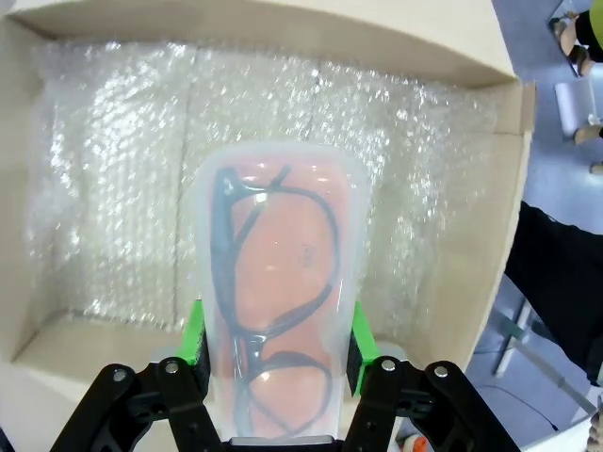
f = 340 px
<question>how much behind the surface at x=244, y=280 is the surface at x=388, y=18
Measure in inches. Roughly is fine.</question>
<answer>2 in</answer>
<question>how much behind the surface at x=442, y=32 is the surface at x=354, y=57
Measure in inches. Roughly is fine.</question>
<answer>2 in</answer>
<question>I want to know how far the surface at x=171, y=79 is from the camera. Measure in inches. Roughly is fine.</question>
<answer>9 in</answer>
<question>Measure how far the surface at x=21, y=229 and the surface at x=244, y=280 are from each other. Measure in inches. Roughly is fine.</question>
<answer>9 in</answer>
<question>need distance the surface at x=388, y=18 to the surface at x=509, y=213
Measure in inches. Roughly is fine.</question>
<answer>6 in</answer>
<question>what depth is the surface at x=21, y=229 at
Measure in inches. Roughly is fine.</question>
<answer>8 in</answer>
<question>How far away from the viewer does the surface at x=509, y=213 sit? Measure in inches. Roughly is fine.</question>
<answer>8 in</answer>
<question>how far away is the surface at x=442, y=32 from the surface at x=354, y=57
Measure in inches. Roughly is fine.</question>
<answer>3 in</answer>
